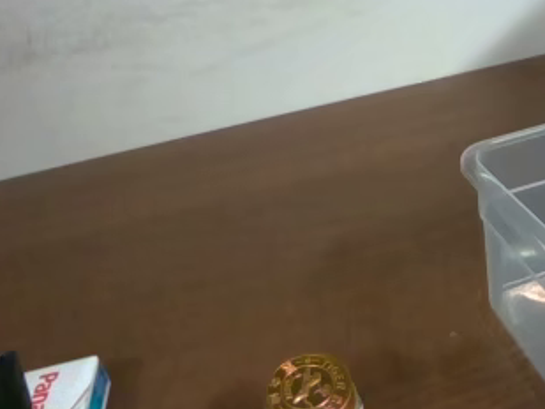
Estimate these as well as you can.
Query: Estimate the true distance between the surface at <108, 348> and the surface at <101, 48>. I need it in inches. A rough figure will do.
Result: Somewhere around 13 inches.
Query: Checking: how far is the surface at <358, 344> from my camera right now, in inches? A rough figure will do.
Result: Approximately 13 inches.
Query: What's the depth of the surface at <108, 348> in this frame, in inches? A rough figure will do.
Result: Approximately 15 inches.
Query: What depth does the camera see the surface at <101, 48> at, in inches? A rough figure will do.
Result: It's 23 inches away.
